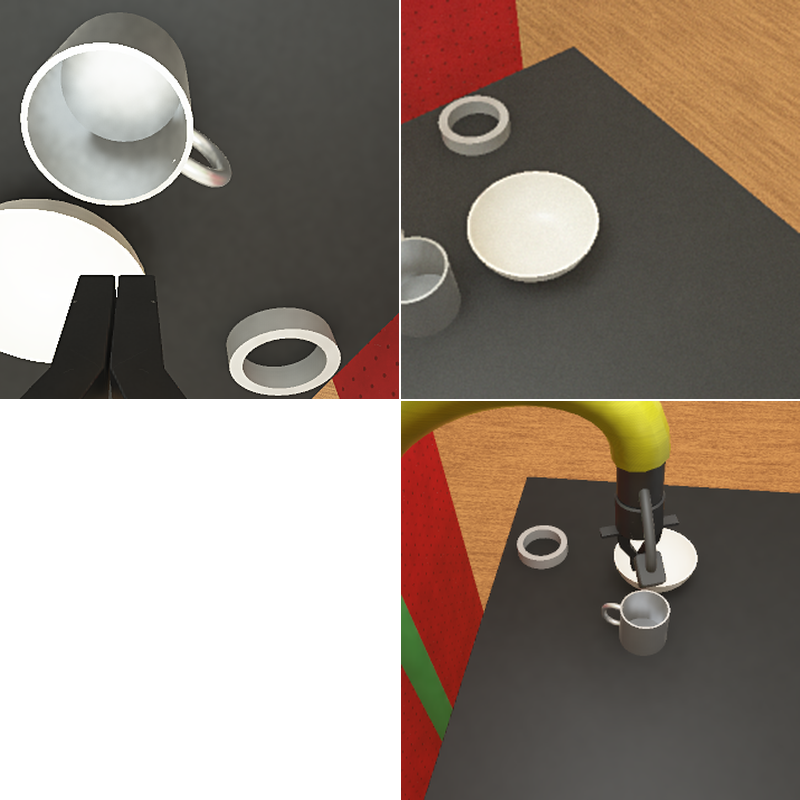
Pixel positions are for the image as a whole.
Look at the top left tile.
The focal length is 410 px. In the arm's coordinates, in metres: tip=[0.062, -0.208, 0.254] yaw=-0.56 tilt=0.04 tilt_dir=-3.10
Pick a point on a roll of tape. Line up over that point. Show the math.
Roll of tape: at (284, 375)
Where the gripper would land: (145, 93)
Offset right in the image ≈ 0.137 m
Offset up in the image ≈ -0.282 m
Image right, in the arm's axes = (cos(yaw), sin(yaw)) = (cos(-0.56), sin(-0.56)) = (0.847, -0.531)
Image up, in the arm's axes = (-sin(yaw), cos(yaw)) = (0.531, 0.847)
Move = offset right × image right + offset up × image up = 0.137 × (0.847, -0.531) + (-0.282) × (0.531, 0.847) = (-0.034, -0.312) m
Target = tip + move = (0.062, -0.208) + (-0.034, -0.312) = (0.028, -0.520) m
Distance to move = √((-0.034)² + (-0.312)²) = 0.314 m
Lined up before moving (within 0.02 m)? 0.314 ≥ 0.02, so no
